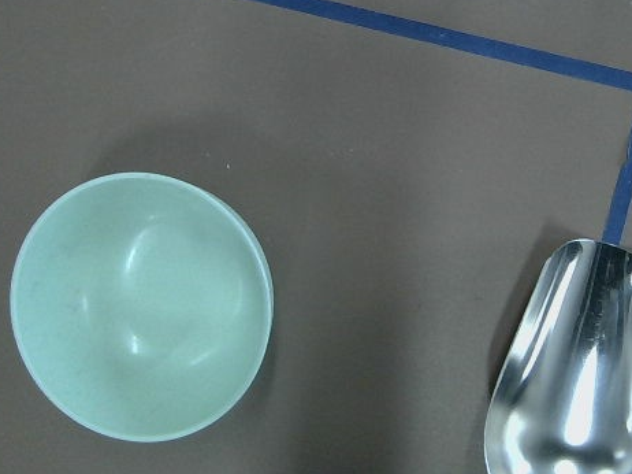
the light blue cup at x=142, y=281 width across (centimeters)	13
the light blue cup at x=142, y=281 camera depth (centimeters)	36
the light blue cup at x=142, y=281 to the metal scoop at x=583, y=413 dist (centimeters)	25
